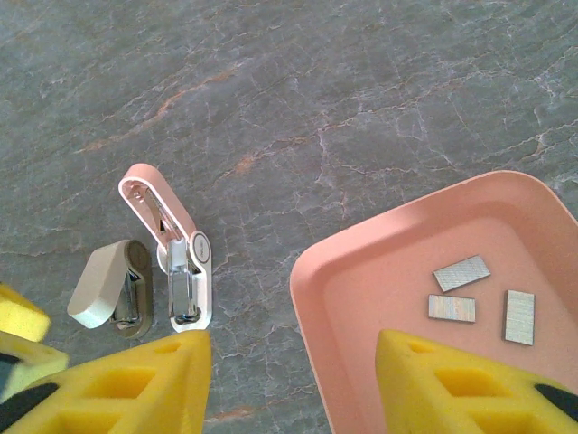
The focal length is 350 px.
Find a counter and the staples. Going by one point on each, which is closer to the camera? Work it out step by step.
Counter: at (316, 90), depth: about 27.8 cm
Staples: at (452, 308), depth: about 18.5 cm
Comparison: 18.5 < 27.8
Closer: staples
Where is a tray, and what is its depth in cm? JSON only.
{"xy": [379, 262], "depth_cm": 21.1}
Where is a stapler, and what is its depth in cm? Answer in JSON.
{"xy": [183, 276], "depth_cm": 22.9}
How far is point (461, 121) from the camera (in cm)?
23.2
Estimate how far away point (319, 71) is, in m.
0.284
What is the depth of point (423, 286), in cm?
19.9
